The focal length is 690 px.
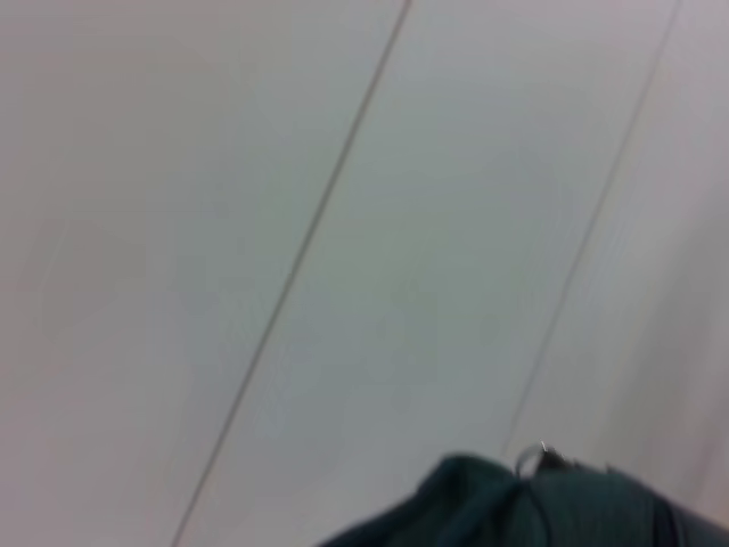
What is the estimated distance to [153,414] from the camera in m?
0.48

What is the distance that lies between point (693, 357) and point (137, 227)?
91.8 cm

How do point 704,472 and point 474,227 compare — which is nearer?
point 474,227

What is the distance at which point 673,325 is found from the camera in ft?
3.28

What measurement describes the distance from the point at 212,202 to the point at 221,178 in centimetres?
1.8

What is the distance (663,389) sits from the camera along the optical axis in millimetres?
1026

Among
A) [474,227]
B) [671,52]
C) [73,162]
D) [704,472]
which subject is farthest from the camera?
[704,472]

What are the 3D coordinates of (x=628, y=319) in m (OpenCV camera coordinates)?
(0.351, 0.056, 0.905)

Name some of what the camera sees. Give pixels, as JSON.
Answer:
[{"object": "ring", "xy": [526, 457]}]

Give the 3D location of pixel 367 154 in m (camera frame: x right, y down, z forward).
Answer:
(0.008, -0.097, 0.552)

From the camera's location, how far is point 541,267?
0.75 m

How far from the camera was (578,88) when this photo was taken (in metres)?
0.71

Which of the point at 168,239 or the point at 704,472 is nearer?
the point at 168,239

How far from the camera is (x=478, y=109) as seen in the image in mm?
623

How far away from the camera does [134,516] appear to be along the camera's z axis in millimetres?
493

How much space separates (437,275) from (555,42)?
0.25 metres

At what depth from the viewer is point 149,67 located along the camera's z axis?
0.43m

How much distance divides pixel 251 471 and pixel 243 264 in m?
0.17
